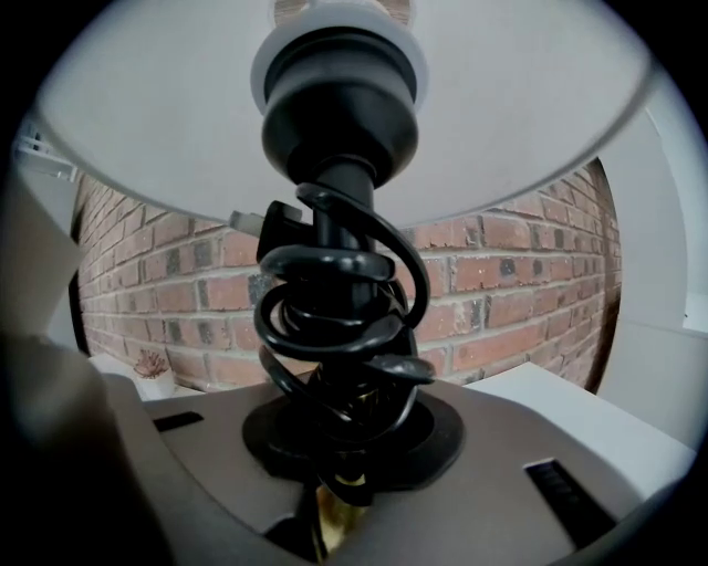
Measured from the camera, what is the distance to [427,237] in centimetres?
19.9

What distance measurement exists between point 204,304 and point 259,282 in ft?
0.352

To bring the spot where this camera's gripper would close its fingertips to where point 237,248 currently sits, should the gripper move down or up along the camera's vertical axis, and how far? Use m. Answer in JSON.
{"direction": "up", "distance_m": 0.100}

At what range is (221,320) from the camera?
0.199m

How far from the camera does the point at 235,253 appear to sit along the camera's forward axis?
0.640 feet

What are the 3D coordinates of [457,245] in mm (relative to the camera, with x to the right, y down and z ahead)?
(136, -49, 200)

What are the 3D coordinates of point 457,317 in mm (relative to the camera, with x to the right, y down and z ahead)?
(139, 48, 205)

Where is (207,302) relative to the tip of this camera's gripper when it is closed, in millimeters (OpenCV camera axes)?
(-211, -24, 91)

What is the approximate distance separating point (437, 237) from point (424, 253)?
0.030 metres

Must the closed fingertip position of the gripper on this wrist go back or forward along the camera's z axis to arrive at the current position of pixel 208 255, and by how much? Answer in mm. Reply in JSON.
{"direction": "forward", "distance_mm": 88}

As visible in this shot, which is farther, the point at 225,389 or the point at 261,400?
the point at 225,389

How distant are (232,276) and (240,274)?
0.014 m

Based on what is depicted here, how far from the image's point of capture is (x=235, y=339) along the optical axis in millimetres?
201

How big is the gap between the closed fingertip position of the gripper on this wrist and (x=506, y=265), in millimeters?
268

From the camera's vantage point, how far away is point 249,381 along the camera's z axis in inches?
8.06

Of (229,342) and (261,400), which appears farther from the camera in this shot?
(229,342)

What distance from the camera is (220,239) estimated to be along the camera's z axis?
0.635 feet

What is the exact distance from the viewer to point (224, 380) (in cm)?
20.4

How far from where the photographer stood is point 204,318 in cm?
19.9

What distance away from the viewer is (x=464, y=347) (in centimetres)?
20.8

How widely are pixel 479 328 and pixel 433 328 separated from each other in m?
0.079

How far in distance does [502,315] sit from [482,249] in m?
0.110

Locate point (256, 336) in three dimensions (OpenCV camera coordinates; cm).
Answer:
(-13.4, 7.3, 20.1)

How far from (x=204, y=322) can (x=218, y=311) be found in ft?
0.127
